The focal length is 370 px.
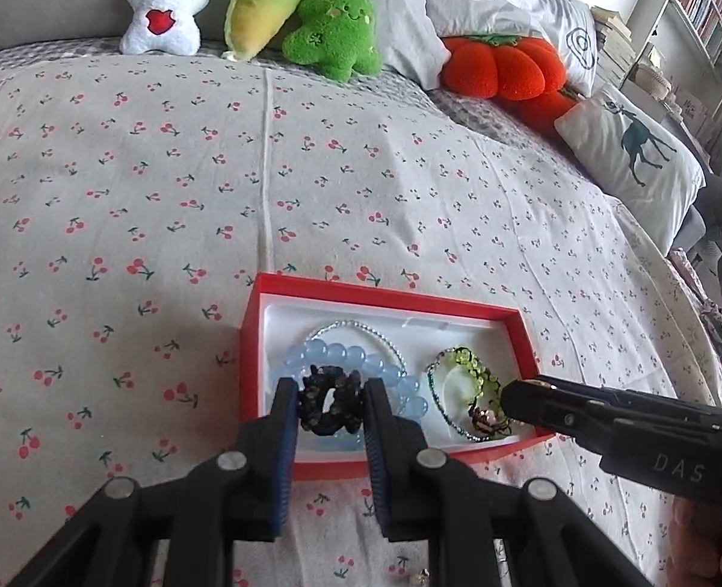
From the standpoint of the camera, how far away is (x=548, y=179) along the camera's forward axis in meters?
0.501

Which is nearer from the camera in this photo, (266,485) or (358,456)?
(266,485)

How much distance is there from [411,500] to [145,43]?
1.775 feet

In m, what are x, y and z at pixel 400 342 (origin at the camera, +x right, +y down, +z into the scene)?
(0.023, 0.028, 0.210)

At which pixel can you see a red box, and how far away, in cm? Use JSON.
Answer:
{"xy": [393, 295], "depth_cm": 20.4}

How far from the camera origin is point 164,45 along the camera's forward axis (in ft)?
1.167

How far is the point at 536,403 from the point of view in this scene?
0.151 m

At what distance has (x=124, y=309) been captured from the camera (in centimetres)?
18.3

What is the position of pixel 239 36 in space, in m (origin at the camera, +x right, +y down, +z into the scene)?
(-0.155, -0.349, 0.393)

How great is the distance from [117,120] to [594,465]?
0.509 m

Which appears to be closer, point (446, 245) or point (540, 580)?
point (540, 580)

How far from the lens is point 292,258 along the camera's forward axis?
250mm

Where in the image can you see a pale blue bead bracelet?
(345, 356)

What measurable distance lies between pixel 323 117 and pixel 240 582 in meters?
0.379

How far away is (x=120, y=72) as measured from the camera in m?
0.253

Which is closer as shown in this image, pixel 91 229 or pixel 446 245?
pixel 91 229

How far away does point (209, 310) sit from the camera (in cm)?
20.5

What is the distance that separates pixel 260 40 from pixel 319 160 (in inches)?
10.60

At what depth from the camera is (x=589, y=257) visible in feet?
1.542

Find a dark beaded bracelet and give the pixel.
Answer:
(331, 404)
